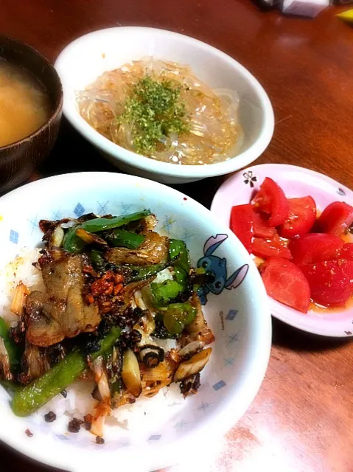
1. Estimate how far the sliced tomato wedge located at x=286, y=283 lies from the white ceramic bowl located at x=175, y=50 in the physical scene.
around 0.210 m
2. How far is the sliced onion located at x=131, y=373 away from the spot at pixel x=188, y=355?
around 0.034 m
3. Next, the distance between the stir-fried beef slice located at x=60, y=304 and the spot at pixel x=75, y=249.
around 0.036 m
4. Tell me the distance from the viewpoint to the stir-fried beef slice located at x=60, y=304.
around 0.314 m
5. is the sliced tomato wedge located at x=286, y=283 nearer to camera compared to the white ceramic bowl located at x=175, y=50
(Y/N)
Y
